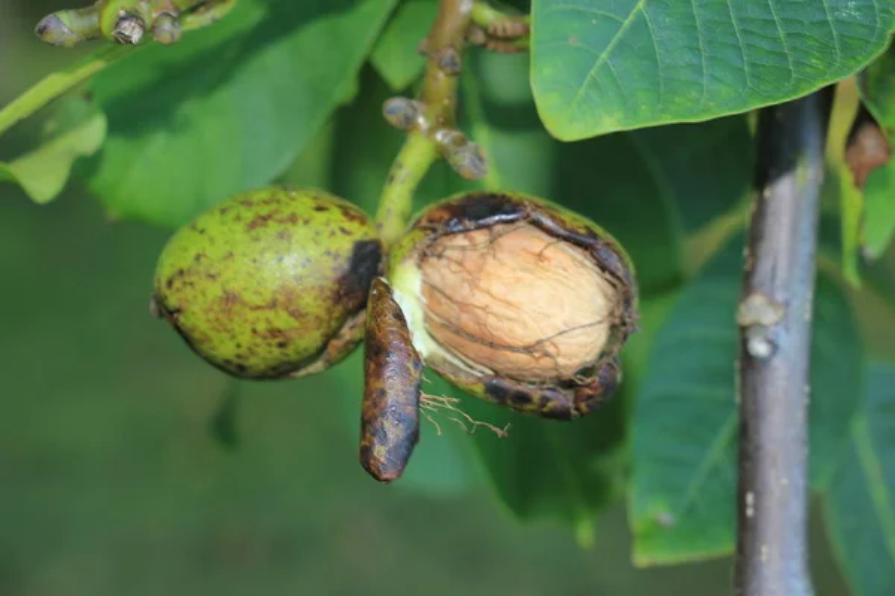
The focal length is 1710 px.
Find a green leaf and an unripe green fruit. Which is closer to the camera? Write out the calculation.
Green leaf: pixel (710, 413), depth ≈ 43.7 cm
Unripe green fruit: pixel (272, 280), depth ≈ 33.4 cm
Compare the depths: 33.4 < 43.7
Answer: unripe green fruit
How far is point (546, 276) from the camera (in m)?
0.331
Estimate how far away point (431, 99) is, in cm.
34.3
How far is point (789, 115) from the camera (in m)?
0.356
